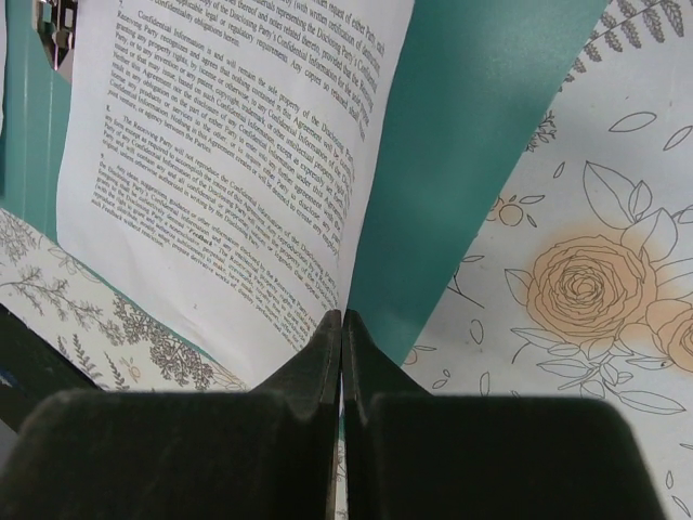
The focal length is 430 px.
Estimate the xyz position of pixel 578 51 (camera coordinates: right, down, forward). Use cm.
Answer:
(7.3, -6.7, 13.2)

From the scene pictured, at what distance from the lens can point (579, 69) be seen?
0.133 m

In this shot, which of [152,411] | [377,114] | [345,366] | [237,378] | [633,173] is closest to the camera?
[152,411]

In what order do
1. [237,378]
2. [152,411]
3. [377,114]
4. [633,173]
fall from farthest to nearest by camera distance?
1. [237,378]
2. [377,114]
3. [633,173]
4. [152,411]

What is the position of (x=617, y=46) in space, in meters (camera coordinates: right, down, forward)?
(0.082, -0.067, 0.128)

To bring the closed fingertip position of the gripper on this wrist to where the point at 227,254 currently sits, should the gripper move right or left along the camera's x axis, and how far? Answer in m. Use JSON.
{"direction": "left", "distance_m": 0.057}

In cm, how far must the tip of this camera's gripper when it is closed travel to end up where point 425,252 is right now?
4.7

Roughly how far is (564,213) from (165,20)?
0.183m

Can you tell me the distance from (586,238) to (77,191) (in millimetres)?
258

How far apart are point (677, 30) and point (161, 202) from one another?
0.706 feet

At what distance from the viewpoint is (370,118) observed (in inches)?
6.36

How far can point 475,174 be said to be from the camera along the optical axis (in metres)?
0.156

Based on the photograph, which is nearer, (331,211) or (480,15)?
(480,15)

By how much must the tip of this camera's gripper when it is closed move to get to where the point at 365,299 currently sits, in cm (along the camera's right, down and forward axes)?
(1.0, -0.4, 4.1)

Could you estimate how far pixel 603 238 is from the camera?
14.5 cm

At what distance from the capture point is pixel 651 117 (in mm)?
130

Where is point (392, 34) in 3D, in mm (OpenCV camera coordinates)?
(16, -83, 151)

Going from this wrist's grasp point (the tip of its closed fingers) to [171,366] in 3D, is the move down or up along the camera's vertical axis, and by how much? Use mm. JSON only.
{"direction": "down", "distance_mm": 43}

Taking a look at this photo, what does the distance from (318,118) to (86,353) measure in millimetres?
244

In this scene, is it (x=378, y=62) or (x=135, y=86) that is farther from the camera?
(x=135, y=86)

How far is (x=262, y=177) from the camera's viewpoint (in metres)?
0.187

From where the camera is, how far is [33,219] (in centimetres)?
27.1

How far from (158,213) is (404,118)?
137mm

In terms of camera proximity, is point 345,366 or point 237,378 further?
point 237,378

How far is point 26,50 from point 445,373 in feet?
0.901

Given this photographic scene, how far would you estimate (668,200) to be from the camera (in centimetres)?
13.4

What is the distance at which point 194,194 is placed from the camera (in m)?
0.206
